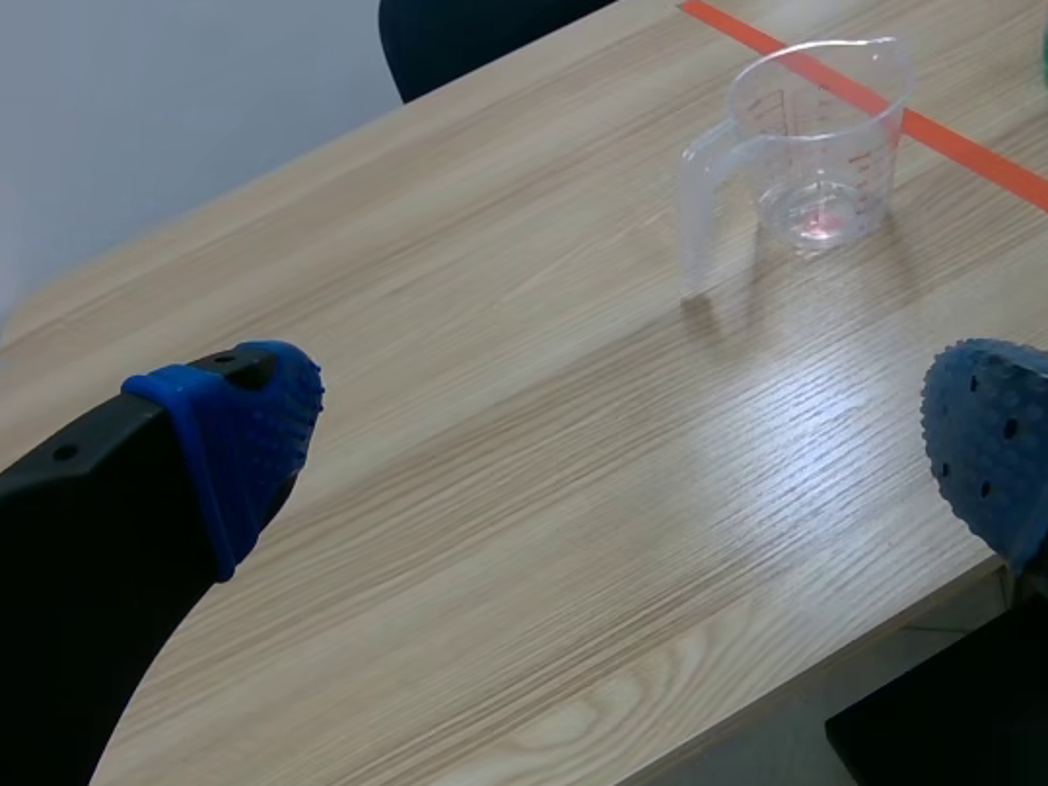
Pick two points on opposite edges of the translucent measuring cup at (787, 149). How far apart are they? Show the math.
True size ≈ 11.1 cm
Edges: (758, 60), (821, 248)
Size in pixels = √((821 − 758)² + (248 − 60)²) = 198 px
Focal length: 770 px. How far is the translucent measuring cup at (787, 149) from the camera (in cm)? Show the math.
Depth = focal length × true size ÷ size in pixels = 770 × 11.1 ÷ 198 = 43.2 cm
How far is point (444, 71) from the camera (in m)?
0.766
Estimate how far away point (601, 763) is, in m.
0.281
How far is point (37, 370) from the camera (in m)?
0.575
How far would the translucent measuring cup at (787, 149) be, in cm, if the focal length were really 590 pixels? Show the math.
Depth = focal length × true size ÷ size in pixels = 590 × 11.1 ÷ 198 = 33.1 cm
